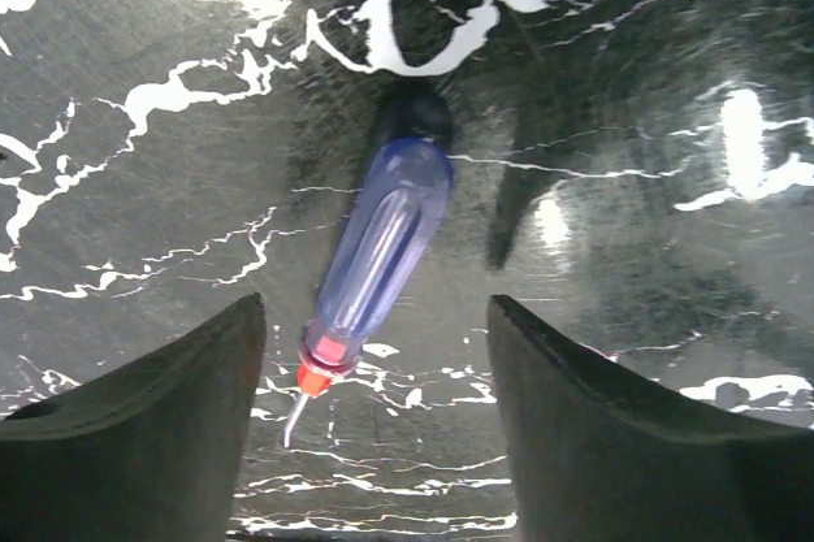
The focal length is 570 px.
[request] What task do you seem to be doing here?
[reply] Picking up a screwdriver
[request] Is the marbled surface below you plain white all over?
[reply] No, the surface is dark with white veins.
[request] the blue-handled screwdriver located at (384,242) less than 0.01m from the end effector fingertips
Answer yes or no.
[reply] No
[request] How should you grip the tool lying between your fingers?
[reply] Close gently around the middle of its handle
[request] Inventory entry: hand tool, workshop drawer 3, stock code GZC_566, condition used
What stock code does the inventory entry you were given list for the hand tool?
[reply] GZC_566
